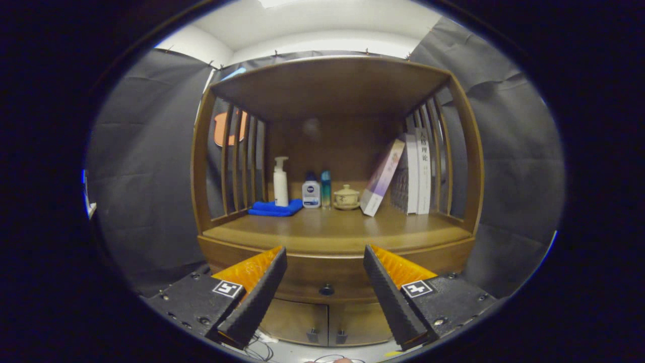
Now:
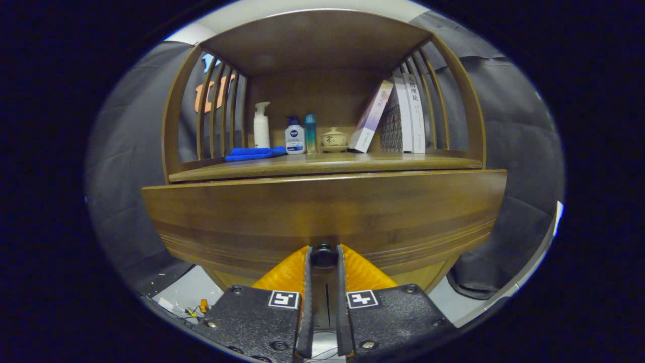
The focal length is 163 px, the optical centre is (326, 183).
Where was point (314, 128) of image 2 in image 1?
[329, 184]
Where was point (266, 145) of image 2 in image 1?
[285, 201]
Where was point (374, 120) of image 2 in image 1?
[383, 187]
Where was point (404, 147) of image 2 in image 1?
[409, 210]
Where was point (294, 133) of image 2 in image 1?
[310, 189]
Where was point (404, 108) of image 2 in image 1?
[413, 170]
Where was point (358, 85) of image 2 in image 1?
[371, 137]
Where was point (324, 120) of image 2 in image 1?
[338, 174]
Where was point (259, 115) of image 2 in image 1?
[278, 169]
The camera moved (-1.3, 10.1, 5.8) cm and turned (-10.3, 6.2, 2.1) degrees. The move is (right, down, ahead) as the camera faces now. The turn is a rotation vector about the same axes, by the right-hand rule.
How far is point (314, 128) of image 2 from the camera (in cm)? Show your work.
Match in image 1: (329, 184)
Lens distortion: too large to triangulate
Depth: about 47.7 cm
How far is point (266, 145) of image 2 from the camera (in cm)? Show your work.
Match in image 1: (285, 201)
Lens distortion: too large to triangulate
Depth: about 43.5 cm
